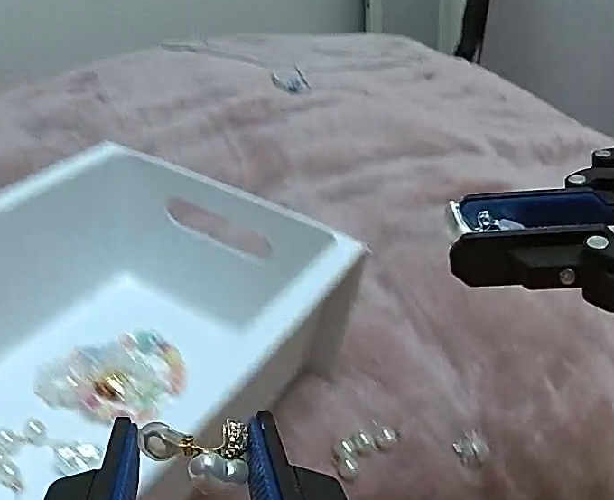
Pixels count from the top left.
the spot at x=284, y=178 z-depth: 51.3 cm
the spot at x=162, y=109 rearward offset from the spot at x=578, y=400: 24.3 cm
camera depth of the spot at x=195, y=136: 54.8 cm
depth reading for the spot at x=147, y=297: 37.5 cm
range to the spot at x=25, y=73: 109.4 cm
viewer distance to the spot at x=167, y=217: 35.0 cm
